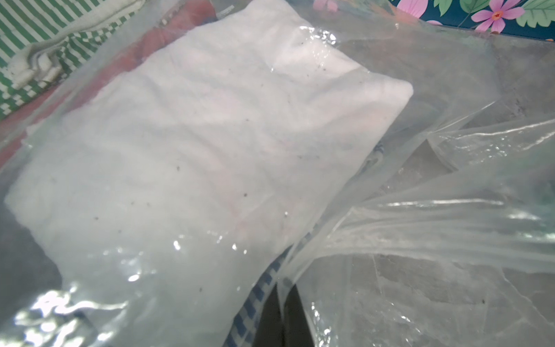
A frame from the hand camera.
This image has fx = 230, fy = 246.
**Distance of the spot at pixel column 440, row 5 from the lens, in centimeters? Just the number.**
31.8

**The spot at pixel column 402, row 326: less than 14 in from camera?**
Yes

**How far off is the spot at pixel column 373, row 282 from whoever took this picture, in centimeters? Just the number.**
17.8

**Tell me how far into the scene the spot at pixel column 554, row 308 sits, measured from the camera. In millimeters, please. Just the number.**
170

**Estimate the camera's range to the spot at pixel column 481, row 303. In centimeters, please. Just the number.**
17.3

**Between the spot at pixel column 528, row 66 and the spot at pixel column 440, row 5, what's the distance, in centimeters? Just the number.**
14.2

